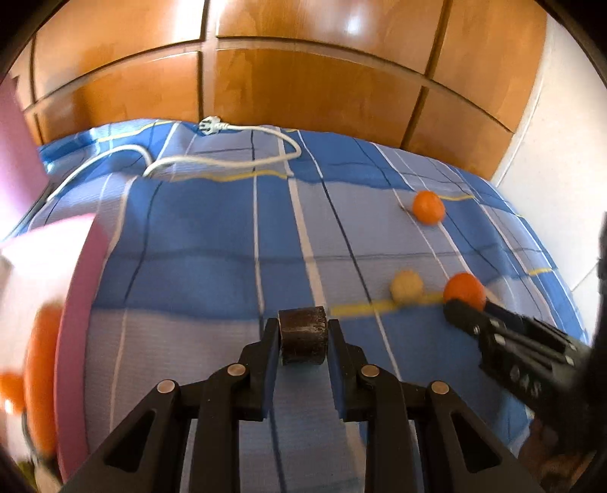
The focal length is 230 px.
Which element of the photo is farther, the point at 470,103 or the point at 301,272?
the point at 470,103

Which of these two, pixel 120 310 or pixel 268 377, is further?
pixel 120 310

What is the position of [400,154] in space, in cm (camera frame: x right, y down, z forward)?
(18.0, -19.8, 36.1)

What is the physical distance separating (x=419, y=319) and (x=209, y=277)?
6.12 inches

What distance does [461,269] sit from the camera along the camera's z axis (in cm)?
20.2

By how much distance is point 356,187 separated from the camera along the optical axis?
0.253 m

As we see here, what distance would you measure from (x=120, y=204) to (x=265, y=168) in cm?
15.9

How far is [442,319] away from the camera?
0.519 feet

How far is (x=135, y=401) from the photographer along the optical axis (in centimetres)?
8.8

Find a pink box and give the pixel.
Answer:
(82, 303)

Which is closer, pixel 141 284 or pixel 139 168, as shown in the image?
pixel 141 284

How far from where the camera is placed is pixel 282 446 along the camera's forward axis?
0.092 meters

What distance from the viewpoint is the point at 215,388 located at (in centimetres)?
6.8

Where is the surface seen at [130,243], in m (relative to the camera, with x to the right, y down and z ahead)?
(-0.141, -0.017, 0.155)

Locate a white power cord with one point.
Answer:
(227, 163)

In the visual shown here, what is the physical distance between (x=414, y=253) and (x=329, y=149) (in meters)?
0.196

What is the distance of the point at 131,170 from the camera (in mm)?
211

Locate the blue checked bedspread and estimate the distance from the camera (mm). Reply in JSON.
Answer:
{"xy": [213, 242], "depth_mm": 171}

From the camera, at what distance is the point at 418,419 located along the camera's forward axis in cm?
6.3

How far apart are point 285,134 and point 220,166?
15.9 cm
